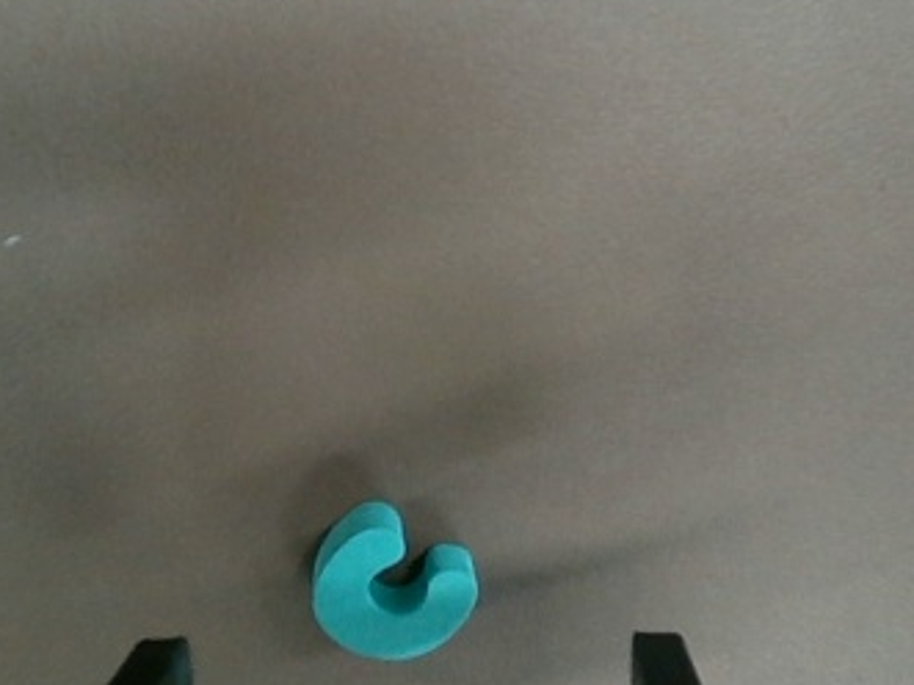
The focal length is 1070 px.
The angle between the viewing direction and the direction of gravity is 24°.
